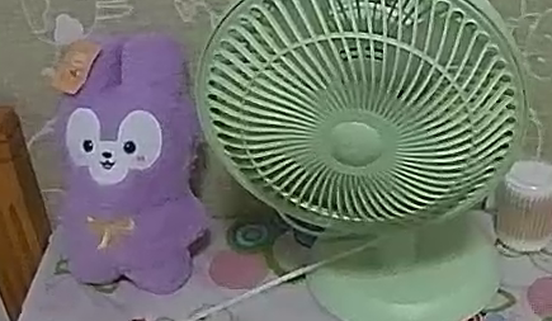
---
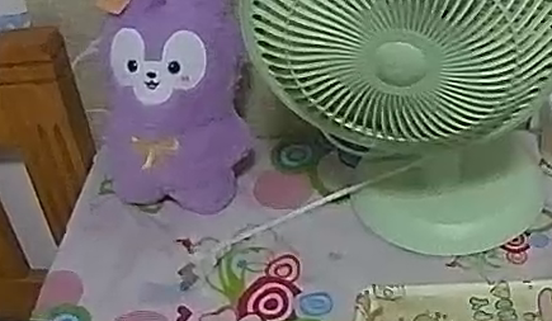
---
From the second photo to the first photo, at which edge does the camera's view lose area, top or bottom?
Bottom.
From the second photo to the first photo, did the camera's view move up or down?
Up.
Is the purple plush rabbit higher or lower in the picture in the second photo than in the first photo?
Higher.
